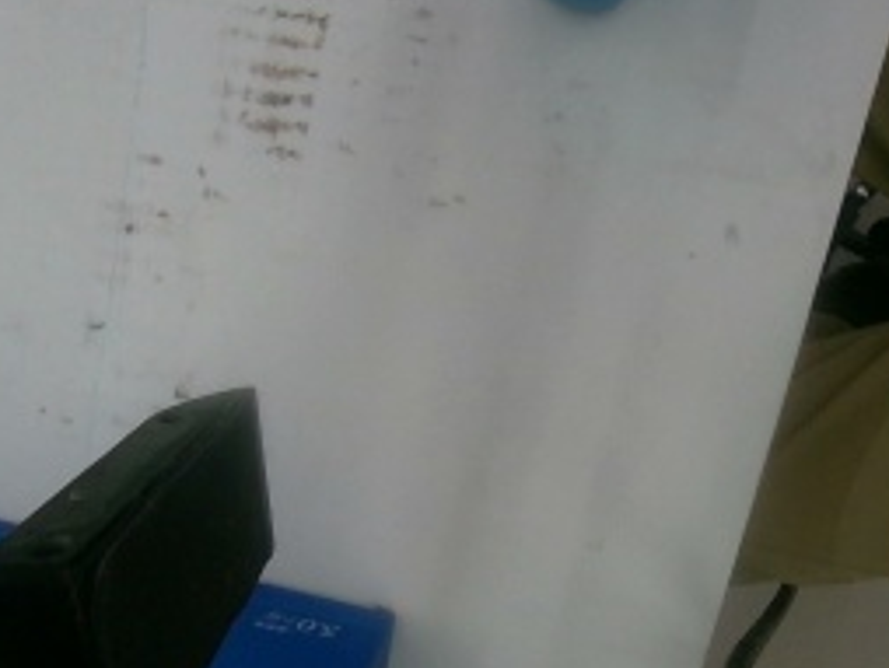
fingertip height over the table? about 213 mm
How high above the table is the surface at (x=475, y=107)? about 0 mm
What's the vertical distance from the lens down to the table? about 324 mm
